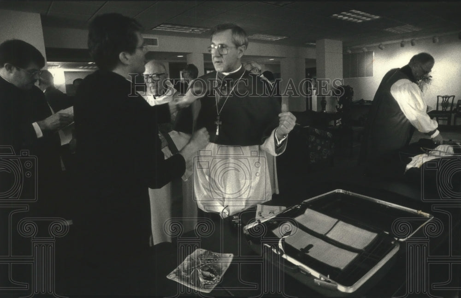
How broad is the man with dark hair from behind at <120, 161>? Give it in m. 0.47 m
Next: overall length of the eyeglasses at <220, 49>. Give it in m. 0.13 m
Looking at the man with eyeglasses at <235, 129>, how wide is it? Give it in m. 0.47 m
